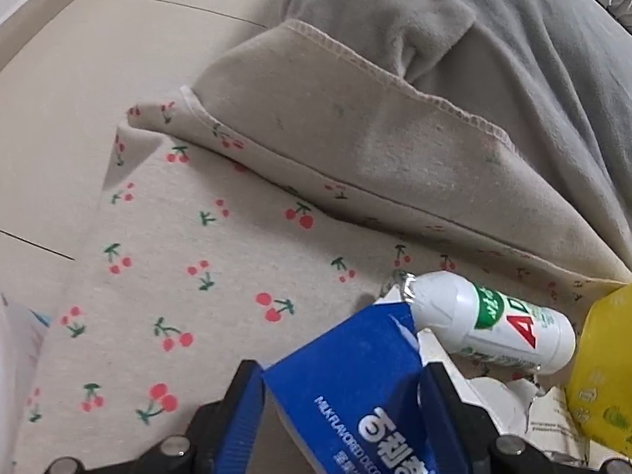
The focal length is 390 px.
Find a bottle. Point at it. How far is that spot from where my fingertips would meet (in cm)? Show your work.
Where the fingertips would meet: pixel (340, 378), depth ≈ 13.1 cm
Bottle: pixel (484, 324), depth ≈ 16.6 cm
Forward = object depth - fingertip depth = 16.6 - 13.1 = 3.5 cm
Right of the fingertips ≈ 6.5 cm
Down from the fingertips ≈ -1.3 cm
Distance = √(forward² + right² + down²) = √(3.5² + 6.5² + (-1.3)²) = 7.5 cm
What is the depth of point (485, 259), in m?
0.197
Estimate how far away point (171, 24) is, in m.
0.596
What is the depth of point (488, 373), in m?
0.192
